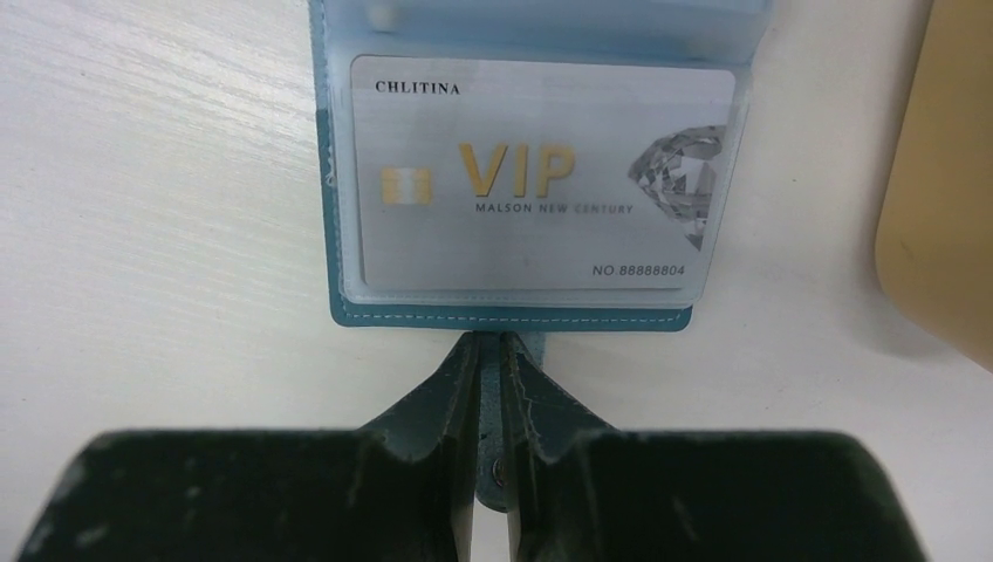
**Question:** Is the silver VIP card more than 4cm wide, edge to edge?
**Answer:** yep

**Question:** Along whichever side is longest, how long is the silver VIP card?
**Answer:** 8.5cm

**Question:** How far back from the lens is the silver VIP card?
**Answer:** 11.6cm

